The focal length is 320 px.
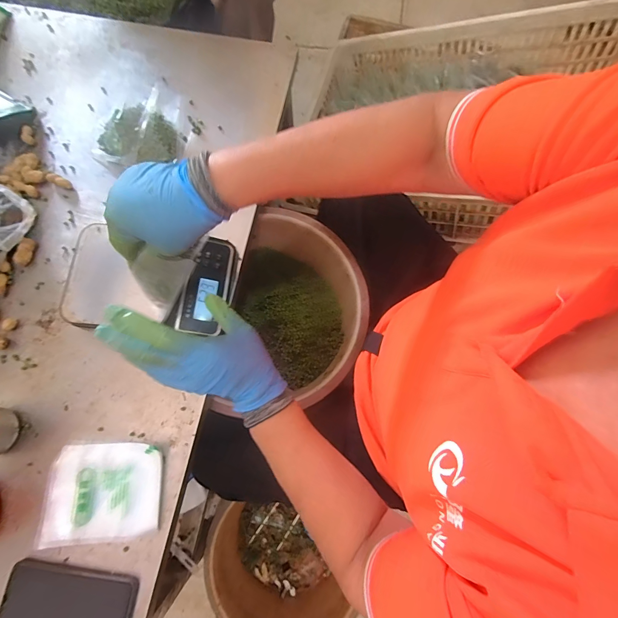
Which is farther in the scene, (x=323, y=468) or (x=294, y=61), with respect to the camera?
(x=294, y=61)

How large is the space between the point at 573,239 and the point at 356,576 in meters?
0.321

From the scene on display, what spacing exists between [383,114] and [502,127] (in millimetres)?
97

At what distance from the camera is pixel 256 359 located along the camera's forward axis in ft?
1.118

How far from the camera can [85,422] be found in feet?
1.471

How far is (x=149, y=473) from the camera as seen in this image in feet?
1.383

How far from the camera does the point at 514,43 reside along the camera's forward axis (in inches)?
27.94

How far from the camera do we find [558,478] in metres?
0.140

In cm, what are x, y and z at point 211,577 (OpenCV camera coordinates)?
(-20.3, 56.1, 67.7)

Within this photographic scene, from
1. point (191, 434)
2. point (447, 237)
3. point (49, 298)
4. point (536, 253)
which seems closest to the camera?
point (536, 253)

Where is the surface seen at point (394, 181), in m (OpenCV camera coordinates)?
(0.083, -0.124, 0.315)

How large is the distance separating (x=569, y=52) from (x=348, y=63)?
48.6 centimetres

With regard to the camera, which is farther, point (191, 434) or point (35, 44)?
point (35, 44)

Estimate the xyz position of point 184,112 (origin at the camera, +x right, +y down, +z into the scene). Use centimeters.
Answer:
(-21.8, -34.3, 56.5)

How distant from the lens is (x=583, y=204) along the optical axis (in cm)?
19.1

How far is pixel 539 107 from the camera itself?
0.223m

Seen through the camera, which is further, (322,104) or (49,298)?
(322,104)

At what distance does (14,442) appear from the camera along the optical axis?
0.446 metres

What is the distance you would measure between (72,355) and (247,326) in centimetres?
31.2

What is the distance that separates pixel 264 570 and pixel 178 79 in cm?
106.8

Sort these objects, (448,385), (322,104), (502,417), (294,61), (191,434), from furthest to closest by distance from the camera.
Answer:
(322,104)
(294,61)
(191,434)
(448,385)
(502,417)

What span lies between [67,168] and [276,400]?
0.555 metres

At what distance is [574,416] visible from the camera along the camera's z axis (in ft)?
0.523
